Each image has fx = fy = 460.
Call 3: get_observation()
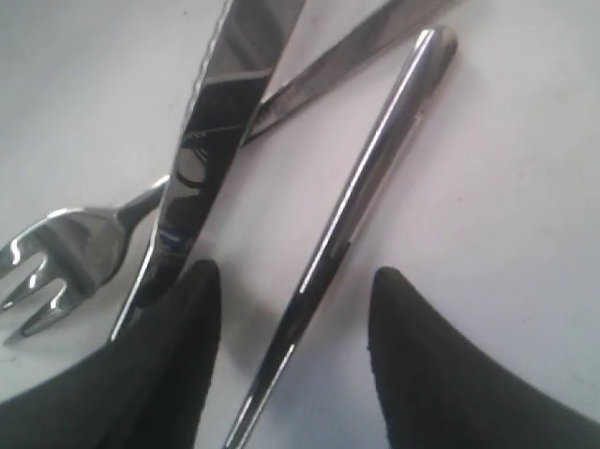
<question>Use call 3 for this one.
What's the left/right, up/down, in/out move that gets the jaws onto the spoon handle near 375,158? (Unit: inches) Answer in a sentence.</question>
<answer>Reaching the spoon handle near 375,158 means the fingers travel 0.8 inches to the right, 1.6 inches up and 0.6 inches forward.</answer>
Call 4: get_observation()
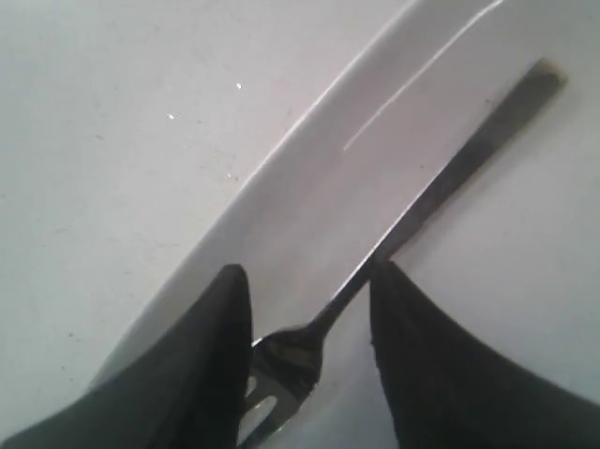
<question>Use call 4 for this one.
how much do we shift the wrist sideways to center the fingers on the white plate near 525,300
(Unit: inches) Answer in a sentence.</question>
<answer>The horizontal offset in the image from the tool tip to the white plate near 525,300 is 2.8 inches to the right.</answer>
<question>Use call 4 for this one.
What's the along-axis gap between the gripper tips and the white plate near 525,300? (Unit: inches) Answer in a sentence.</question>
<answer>Moving straight along its axis, the tool tip reaches the level of the white plate near 525,300 after 0.9 inches.</answer>
